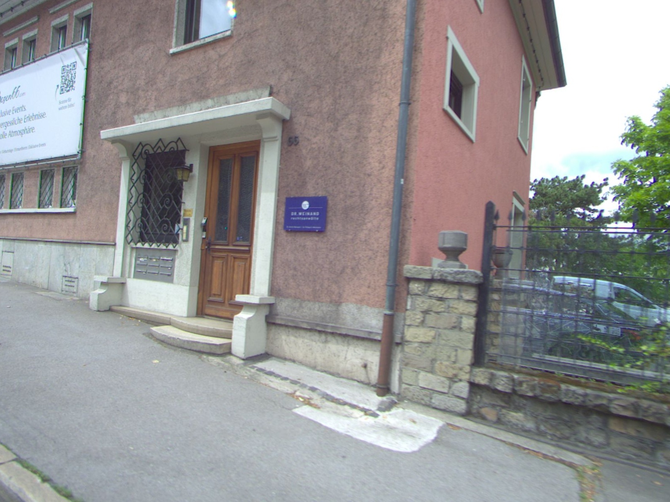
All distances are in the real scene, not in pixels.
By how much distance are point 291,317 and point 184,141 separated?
3.20 metres

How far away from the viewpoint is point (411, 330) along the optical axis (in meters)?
4.33

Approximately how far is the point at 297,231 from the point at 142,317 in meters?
2.90

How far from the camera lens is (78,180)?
7.65 metres

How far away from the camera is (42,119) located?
826 centimetres

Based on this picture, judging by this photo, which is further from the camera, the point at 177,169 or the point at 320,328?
the point at 177,169

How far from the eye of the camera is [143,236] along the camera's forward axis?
6.74m

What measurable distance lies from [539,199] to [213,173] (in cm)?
2849

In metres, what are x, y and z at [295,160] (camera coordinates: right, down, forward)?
(-0.49, -1.10, 5.21)

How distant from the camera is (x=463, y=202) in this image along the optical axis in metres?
5.92

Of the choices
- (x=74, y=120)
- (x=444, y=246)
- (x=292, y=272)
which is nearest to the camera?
(x=444, y=246)

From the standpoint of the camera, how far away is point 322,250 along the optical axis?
16.2 ft

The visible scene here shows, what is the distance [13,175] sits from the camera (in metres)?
8.90

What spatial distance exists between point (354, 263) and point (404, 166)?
117 cm

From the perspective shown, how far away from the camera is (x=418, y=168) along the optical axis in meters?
4.49

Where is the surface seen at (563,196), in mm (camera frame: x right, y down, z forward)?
(15147, -3435, 28472)

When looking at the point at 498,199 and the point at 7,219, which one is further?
the point at 7,219

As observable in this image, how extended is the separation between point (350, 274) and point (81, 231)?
18.3 feet

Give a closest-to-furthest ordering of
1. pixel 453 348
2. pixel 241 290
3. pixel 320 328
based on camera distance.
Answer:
pixel 453 348 → pixel 320 328 → pixel 241 290

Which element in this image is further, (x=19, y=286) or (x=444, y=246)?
(x=19, y=286)

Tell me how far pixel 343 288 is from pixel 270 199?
1.50 m

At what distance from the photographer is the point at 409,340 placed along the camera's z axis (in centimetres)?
428

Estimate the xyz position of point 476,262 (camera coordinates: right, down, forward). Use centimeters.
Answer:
(224, 19, 666)
